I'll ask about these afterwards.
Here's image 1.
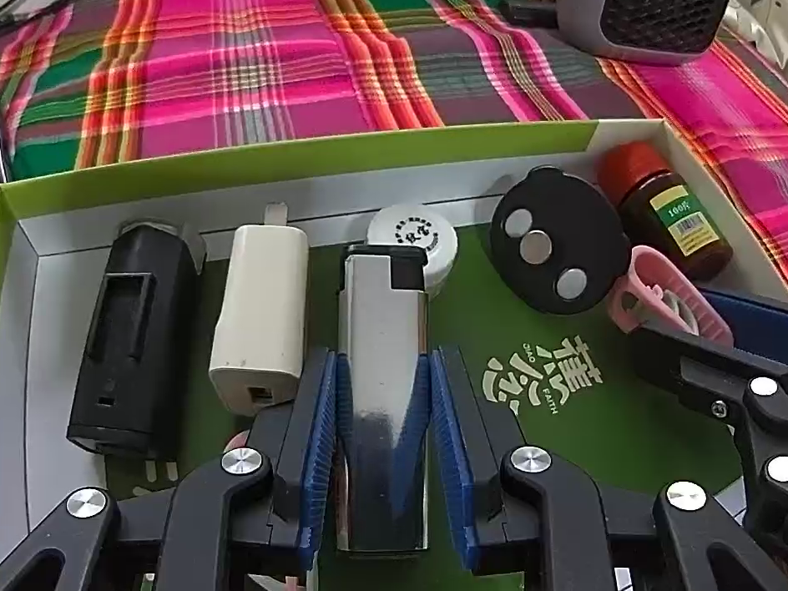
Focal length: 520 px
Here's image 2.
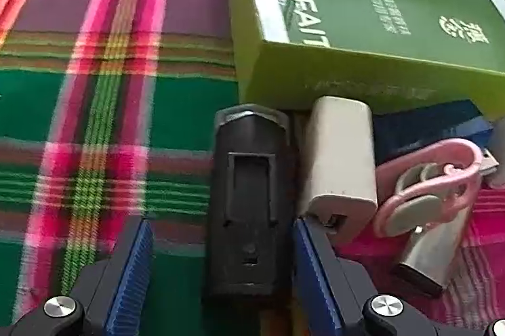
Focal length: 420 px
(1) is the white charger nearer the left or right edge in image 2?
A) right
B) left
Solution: A)
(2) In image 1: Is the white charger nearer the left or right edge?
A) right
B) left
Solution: B)
